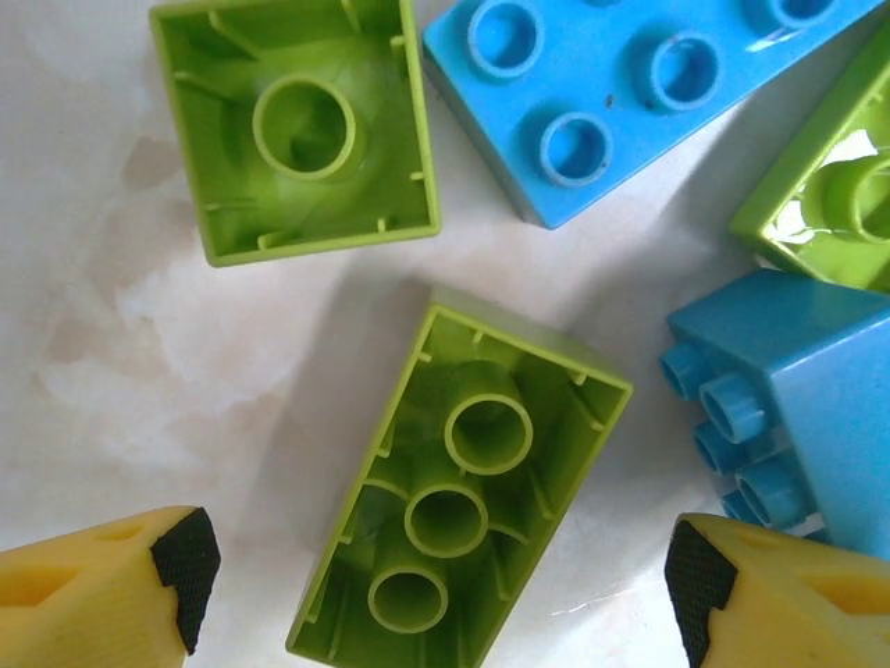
On a slide of this picture viewed from its printed side, which way from the light blue brick at 786,402 is the upturned lime brick at 460,486, right or left?

left

If this photo were mirrored side-to-side, on which side of centre would the light blue brick at 786,402 be: right or left?

left

